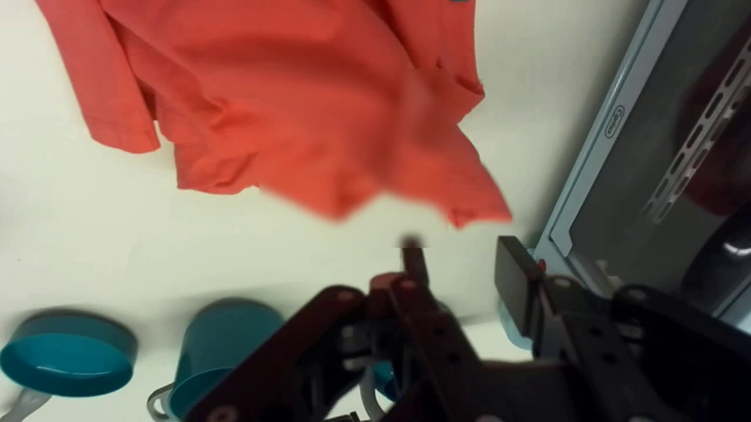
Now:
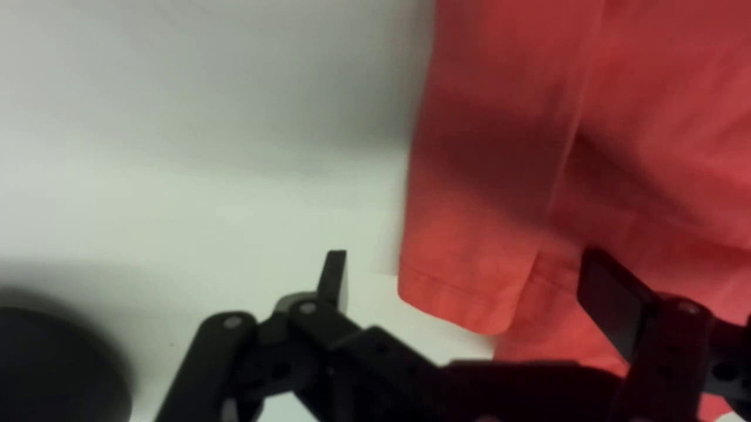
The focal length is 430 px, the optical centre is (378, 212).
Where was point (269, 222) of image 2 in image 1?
out of view
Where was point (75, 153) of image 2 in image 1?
out of view
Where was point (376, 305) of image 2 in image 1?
[95, 151]
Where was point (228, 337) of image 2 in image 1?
on the gripper
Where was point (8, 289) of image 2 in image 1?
out of view
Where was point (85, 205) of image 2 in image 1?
out of view
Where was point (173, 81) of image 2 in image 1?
out of view
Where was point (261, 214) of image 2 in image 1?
out of view
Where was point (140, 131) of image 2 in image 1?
out of view
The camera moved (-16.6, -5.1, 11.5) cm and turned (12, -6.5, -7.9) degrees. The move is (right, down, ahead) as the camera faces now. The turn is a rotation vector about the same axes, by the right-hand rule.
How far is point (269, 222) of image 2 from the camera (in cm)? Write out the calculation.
Match in image 1: out of view, so can't triangulate
Depth by eye ≈ 20.1 cm
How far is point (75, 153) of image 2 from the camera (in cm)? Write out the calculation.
Match in image 1: out of view, so can't triangulate
Depth by eye ≈ 18.5 cm
